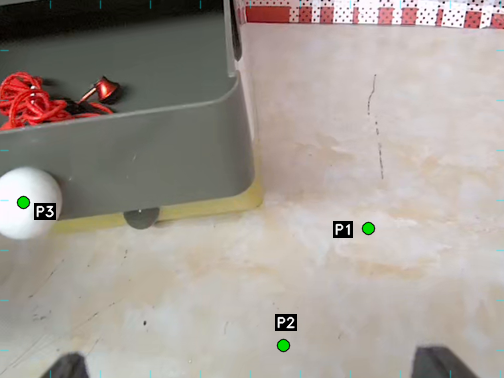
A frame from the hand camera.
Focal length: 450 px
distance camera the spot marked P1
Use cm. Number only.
38.0
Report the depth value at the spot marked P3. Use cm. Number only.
18.5
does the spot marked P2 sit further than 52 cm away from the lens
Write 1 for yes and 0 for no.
0
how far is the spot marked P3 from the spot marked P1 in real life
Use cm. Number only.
27.5
